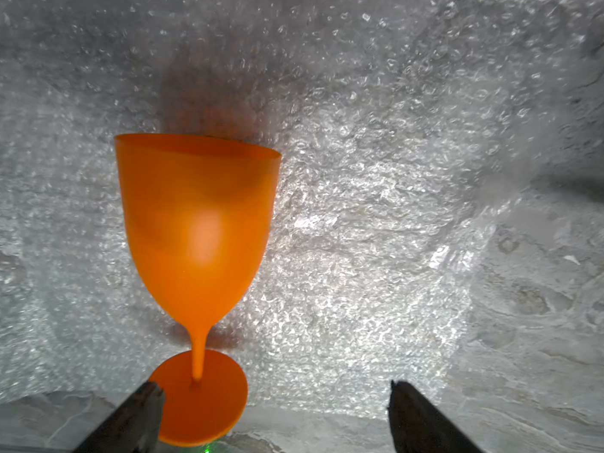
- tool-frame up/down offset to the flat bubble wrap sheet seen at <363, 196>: up: 2 centimetres
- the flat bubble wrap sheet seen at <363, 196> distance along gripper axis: 13 centimetres
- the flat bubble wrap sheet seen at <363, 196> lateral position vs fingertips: right: 6 centimetres
